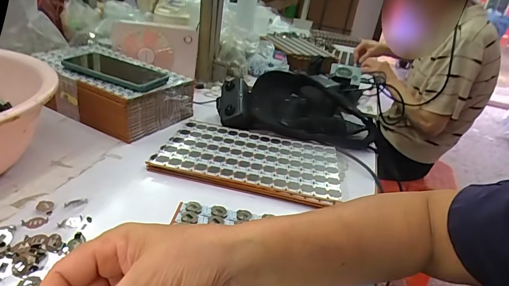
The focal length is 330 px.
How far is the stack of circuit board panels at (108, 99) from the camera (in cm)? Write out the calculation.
Endpoints: (32, 54), (192, 115)
Physical size ~ 30.2 cm
Size in pixels = sqrt((192 - 32)**2 + (115 - 54)**2) = 171 px
Depth = focal length * physical size / size in pixels = 330 * 30.2 / 171 = 58.3 cm
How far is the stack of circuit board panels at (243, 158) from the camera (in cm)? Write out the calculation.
Endpoints: (151, 154), (341, 193)
Physical size ~ 29.0 cm
Size in pixels = sqrt((341 - 151)**2 + (193 - 154)**2) = 194 px
Depth = focal length * physical size / size in pixels = 330 * 29.0 / 194 = 49.3 cm
